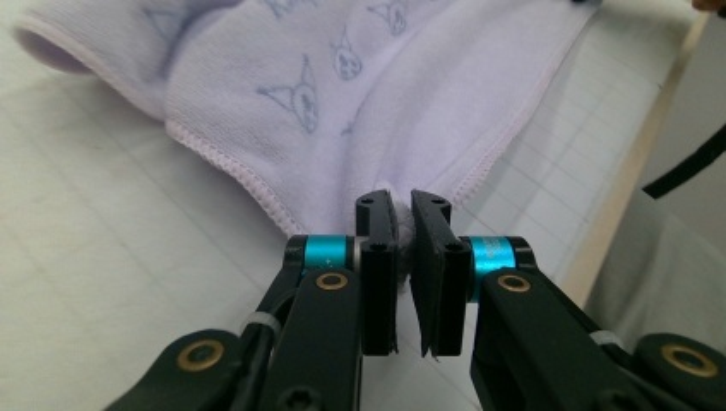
distance camera the surface at (x=411, y=91) -> 0.162 meters
Who's farther from the camera here, the surface at (x=202, y=137) or the surface at (x=634, y=172)? -> the surface at (x=634, y=172)
What's the camera's distance to the surface at (x=182, y=74)? -> 0.111 meters
Quick one: depth of the surface at (x=420, y=288)? -> 0.086 meters
How far away does the surface at (x=237, y=151) sit from the point where this was shot? -> 0.113 meters
What is the depth value of the surface at (x=41, y=177)? -> 0.120 meters
